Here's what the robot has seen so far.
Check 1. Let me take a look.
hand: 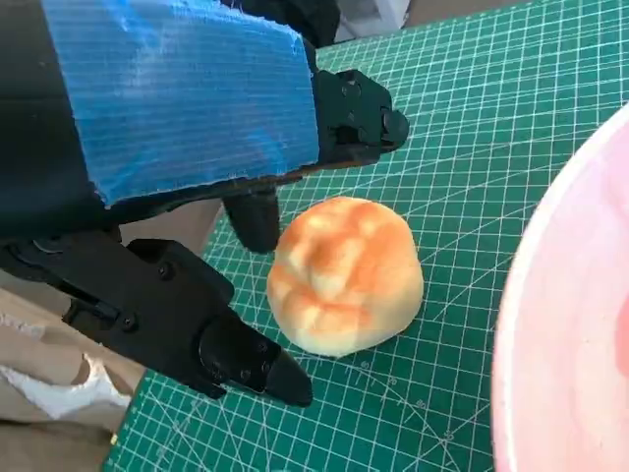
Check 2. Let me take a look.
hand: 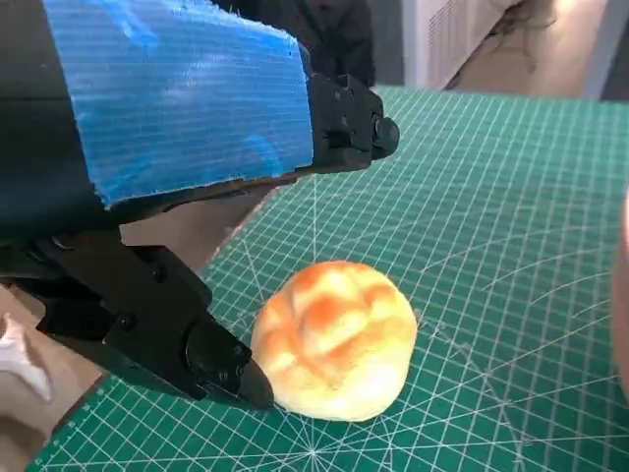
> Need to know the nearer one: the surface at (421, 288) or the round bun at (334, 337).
The round bun at (334, 337).
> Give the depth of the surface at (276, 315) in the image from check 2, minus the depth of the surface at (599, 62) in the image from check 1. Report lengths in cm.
-3.1 cm.
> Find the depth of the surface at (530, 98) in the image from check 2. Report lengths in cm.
Around 34.6 cm.
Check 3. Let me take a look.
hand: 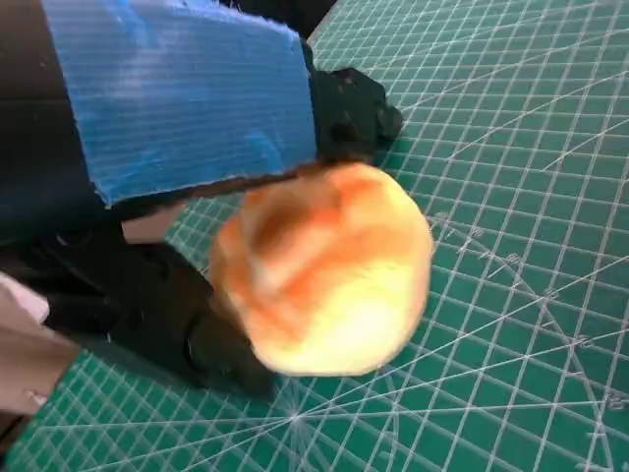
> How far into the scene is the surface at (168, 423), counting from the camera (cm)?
Around 15.1 cm.
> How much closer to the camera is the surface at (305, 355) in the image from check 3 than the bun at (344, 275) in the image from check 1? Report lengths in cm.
5.6 cm.
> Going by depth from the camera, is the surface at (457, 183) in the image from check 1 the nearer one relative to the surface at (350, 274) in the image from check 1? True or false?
False.
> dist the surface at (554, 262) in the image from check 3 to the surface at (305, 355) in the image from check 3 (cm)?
Around 8.4 cm.
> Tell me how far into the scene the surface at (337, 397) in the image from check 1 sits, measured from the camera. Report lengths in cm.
Around 18.4 cm.
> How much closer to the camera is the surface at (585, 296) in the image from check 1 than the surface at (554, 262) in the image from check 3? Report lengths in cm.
2.2 cm.
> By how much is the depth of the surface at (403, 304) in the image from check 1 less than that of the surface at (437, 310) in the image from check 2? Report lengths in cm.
4.3 cm.
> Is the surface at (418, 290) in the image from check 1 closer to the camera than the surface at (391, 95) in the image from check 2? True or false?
True.
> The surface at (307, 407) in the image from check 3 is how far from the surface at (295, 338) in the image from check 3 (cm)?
Around 3.6 cm.
